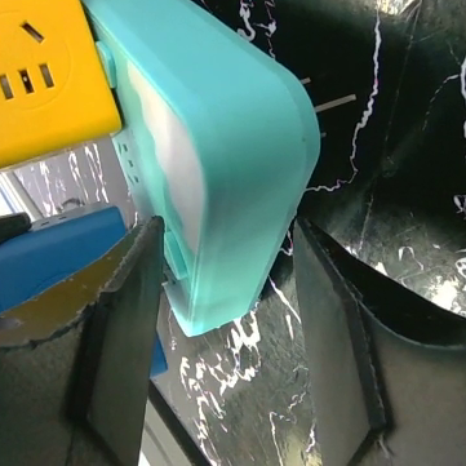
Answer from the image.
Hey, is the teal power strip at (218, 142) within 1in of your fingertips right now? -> no
